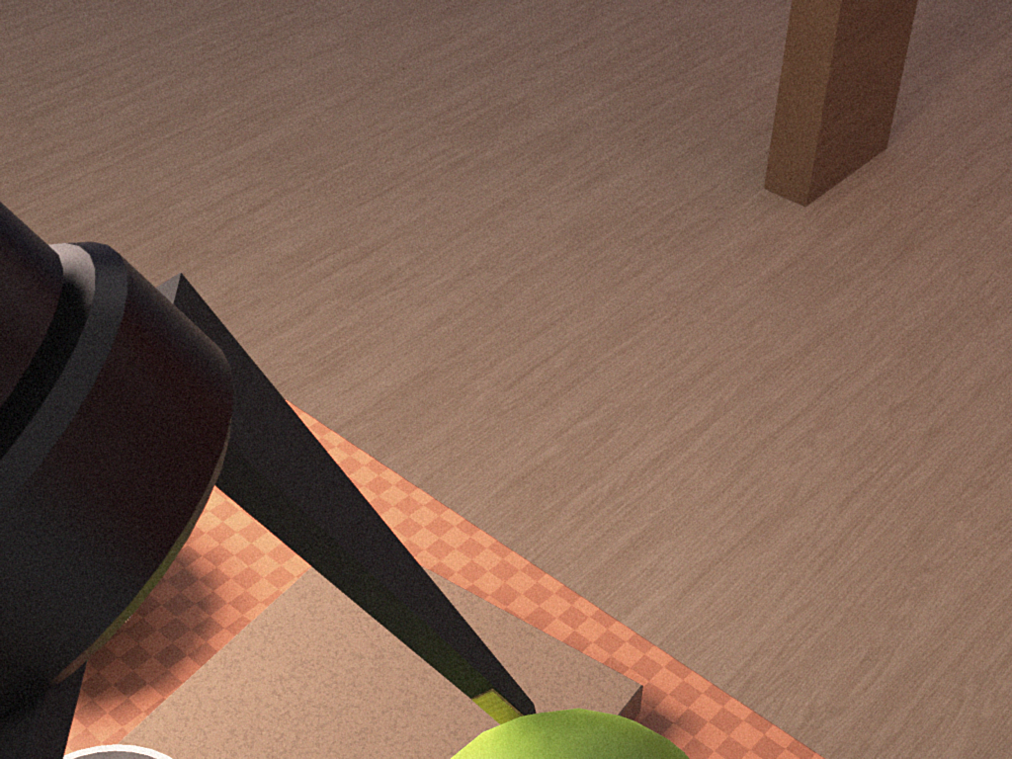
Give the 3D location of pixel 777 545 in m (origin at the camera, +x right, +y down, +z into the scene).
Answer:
(0.394, 0.240, 2.084)

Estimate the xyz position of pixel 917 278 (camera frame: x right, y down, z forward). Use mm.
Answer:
(746, -183, 2602)

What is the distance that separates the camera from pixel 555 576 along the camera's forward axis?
2.03 meters

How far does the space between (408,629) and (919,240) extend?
255.8 cm

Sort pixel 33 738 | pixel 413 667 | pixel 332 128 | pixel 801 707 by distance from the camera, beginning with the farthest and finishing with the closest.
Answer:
pixel 332 128 → pixel 801 707 → pixel 413 667 → pixel 33 738

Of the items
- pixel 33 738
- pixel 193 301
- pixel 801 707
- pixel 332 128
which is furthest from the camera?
pixel 332 128

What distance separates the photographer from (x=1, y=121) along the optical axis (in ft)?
9.82

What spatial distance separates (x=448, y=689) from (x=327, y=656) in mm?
65

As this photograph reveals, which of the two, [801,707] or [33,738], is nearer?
[33,738]

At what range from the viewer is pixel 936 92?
10.307 ft

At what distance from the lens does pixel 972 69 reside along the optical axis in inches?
126.98

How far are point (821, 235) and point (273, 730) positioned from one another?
7.139 ft

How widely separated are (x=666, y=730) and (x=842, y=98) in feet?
7.05

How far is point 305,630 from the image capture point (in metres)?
0.74

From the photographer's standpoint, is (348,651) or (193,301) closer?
(193,301)

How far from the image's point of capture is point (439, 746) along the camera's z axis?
688 mm

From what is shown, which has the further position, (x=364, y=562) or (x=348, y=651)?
(x=348, y=651)

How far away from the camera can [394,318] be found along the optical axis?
2.49m

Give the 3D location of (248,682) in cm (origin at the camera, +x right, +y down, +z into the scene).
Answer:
(-12.8, 15.1, 71.6)

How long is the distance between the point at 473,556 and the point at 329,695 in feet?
0.45

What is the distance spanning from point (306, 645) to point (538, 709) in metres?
0.12

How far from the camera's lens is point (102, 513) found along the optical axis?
176mm

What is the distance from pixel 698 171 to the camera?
113.20 inches
